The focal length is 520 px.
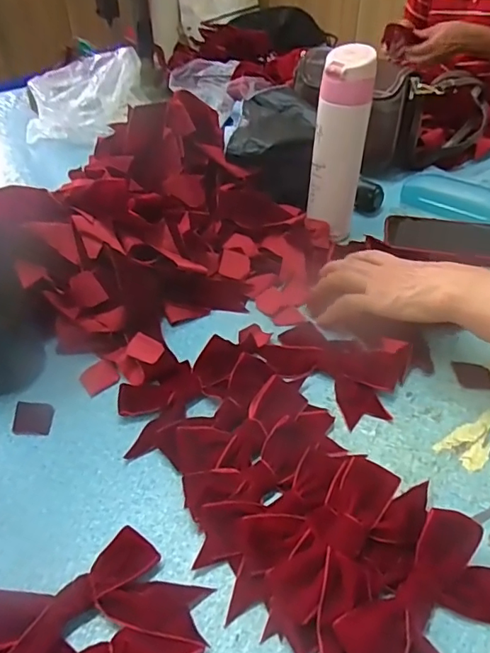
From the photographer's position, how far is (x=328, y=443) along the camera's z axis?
442 millimetres

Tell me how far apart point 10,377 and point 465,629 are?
1.378 ft

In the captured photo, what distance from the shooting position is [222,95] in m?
0.89

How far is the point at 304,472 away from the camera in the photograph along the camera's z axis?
0.42 metres

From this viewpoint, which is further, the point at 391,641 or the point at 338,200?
the point at 338,200

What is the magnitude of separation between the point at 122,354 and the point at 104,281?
2.86 inches

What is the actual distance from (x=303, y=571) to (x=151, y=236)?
355 mm

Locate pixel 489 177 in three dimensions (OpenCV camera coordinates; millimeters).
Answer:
(381, -232, 814)

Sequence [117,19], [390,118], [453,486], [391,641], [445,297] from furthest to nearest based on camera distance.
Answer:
[117,19]
[390,118]
[445,297]
[453,486]
[391,641]

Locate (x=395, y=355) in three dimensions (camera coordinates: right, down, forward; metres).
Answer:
(0.143, 0.027, 0.496)

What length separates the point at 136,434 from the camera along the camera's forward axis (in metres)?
0.45

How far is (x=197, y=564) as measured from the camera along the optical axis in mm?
366

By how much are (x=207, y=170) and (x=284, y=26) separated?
0.83 metres

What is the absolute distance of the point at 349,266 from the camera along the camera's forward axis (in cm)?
55.8

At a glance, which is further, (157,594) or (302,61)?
(302,61)

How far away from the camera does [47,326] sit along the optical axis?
0.51m

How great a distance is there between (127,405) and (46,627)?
18.2 centimetres

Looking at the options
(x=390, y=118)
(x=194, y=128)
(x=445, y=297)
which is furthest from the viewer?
(x=390, y=118)

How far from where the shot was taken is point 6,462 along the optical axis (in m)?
0.43

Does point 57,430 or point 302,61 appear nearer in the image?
point 57,430

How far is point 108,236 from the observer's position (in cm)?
51.1

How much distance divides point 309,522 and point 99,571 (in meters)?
0.15

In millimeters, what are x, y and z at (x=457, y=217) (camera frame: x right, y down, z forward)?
(286, -146, 702)
